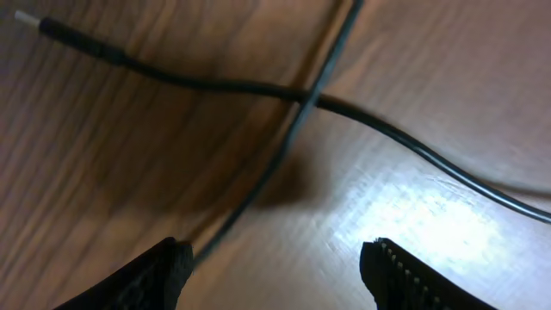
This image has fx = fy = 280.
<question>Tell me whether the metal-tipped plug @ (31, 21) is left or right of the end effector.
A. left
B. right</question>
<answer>A.</answer>
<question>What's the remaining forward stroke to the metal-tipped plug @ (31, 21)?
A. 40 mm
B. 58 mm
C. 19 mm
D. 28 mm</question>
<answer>B.</answer>
